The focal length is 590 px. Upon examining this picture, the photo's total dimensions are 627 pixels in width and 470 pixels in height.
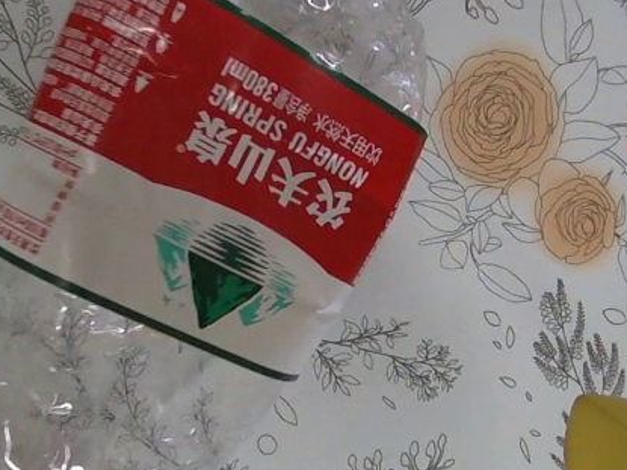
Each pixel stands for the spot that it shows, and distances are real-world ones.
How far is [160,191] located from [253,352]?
40 mm

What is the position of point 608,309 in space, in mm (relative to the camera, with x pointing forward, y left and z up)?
(195, -92, -23)

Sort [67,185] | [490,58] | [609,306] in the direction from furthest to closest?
[609,306] → [490,58] → [67,185]

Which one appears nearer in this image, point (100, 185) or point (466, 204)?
point (100, 185)

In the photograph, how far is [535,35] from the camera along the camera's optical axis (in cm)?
17.6

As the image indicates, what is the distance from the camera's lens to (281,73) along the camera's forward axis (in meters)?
0.120

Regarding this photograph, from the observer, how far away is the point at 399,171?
0.439 feet

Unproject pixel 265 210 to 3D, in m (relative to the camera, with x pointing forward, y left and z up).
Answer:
(0.122, 0.010, 0.005)

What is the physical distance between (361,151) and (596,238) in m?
0.100

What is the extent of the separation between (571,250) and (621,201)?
0.022 meters

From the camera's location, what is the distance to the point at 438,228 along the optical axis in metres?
0.177

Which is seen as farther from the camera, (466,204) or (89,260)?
(466,204)

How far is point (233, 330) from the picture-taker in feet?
0.404

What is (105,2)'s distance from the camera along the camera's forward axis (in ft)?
0.359

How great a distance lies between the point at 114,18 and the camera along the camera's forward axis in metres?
0.109

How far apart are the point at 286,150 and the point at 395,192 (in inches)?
1.10

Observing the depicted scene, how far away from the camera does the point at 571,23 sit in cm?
17.9

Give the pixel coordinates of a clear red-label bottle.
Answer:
(206,216)
